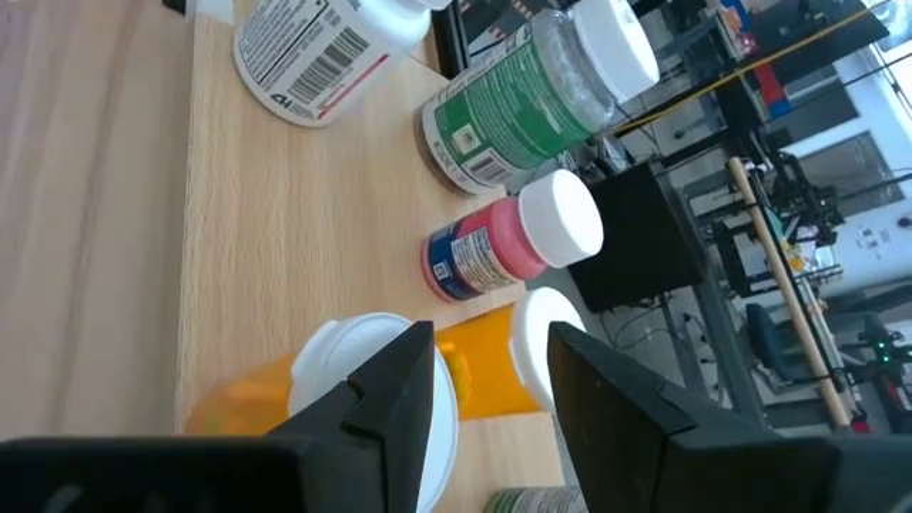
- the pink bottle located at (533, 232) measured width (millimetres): 35
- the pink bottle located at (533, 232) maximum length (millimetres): 84
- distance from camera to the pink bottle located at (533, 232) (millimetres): 182
